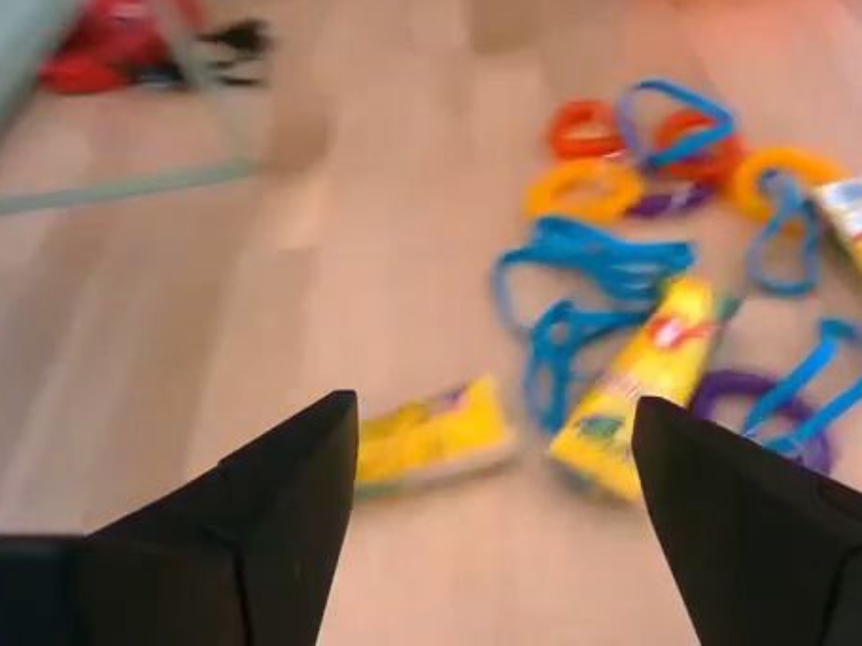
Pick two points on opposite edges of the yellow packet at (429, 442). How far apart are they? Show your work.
True size ≈ 3.1 cm
Opposite edges: (415, 402), (442, 479)
Size in pixels = √((442 − 415)² + (479 − 402)²) = 82 px
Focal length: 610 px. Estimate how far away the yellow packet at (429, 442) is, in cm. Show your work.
Depth = focal length × true size / size in pixels = 610 × 3.1 / 82 = 23.1 cm
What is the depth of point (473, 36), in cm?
39.4
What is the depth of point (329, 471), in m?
0.087
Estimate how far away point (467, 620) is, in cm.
19.8
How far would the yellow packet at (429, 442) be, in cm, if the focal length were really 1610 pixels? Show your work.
Depth = focal length × true size / size in pixels = 1610 × 3.1 / 82 = 60.9 cm
